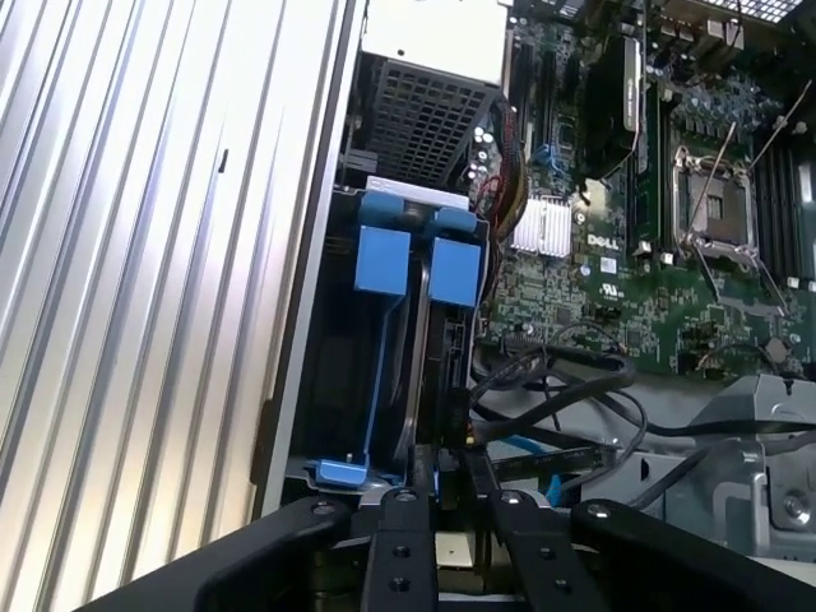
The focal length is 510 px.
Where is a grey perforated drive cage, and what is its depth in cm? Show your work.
Pixel: (426, 115)
Edge pixels: (372, 114), (468, 138)
Span in pixels = √((468 - 372)² + (138 - 114)²) = 99 px
Actual span ≈ 5.0 cm
Distance from the camera = focal length × actual span / span in pixels = 510 × 5.0 / 99 = 25.8 cm
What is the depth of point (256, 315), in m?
0.343
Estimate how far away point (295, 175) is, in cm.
37.1
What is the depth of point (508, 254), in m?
0.362
